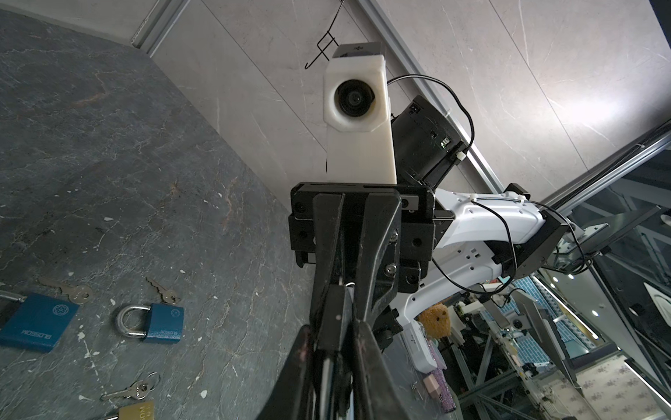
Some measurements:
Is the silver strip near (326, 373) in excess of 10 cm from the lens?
No
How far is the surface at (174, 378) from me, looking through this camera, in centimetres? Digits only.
26.8
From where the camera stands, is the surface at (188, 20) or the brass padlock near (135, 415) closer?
brass padlock near (135, 415)
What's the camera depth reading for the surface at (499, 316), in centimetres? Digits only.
80.8
